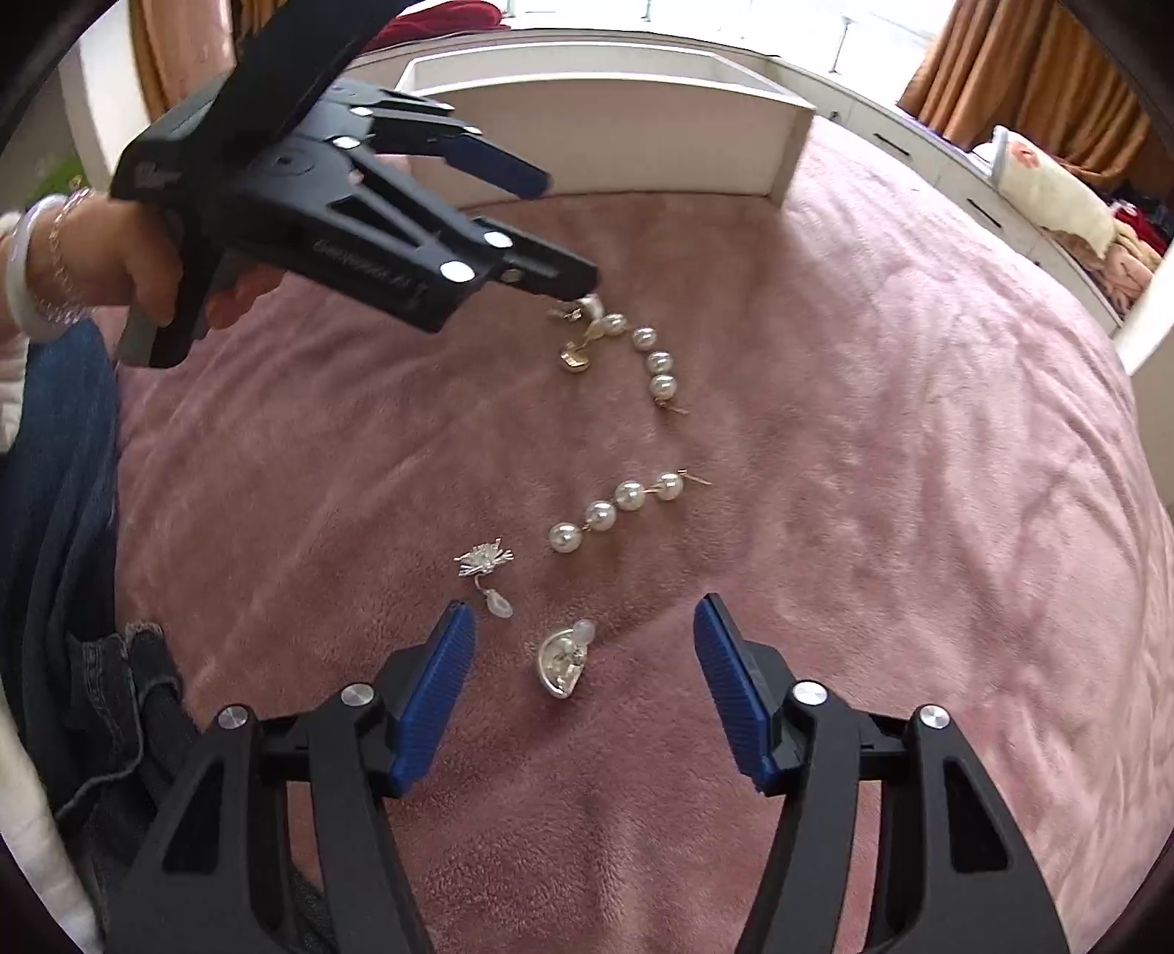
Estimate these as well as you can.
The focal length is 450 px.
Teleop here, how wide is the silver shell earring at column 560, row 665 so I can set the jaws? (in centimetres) 1.8 centimetres
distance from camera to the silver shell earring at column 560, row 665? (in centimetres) 14.9 centimetres
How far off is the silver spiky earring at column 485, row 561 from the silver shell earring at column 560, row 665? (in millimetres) 47 millimetres
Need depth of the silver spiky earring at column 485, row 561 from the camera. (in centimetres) 16.3 centimetres
